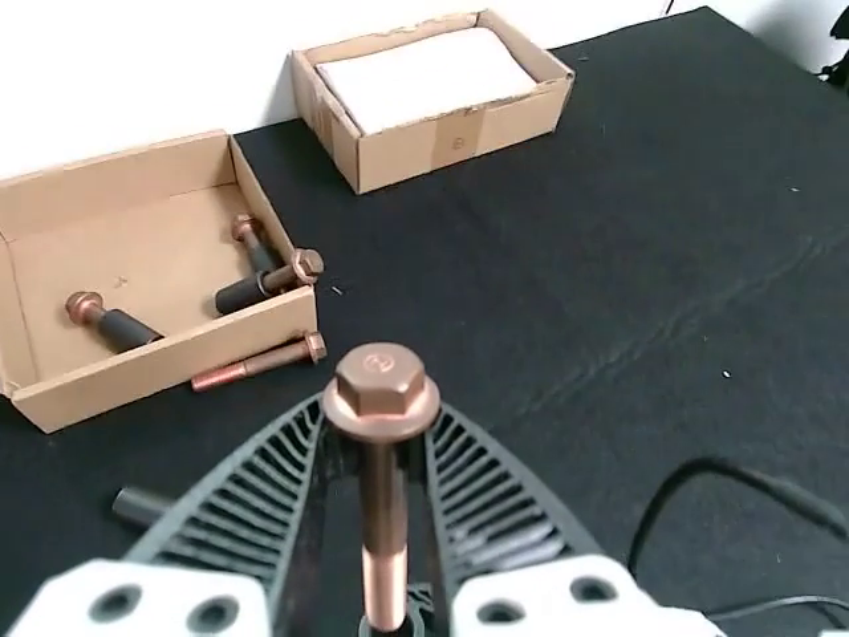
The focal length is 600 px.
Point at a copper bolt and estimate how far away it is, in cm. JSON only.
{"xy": [311, 345], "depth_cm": 33.8}
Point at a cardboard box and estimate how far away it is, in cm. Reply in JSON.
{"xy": [128, 226], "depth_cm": 39.3}
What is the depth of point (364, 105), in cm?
42.7
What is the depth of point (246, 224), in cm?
38.3
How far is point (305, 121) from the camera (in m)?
0.47
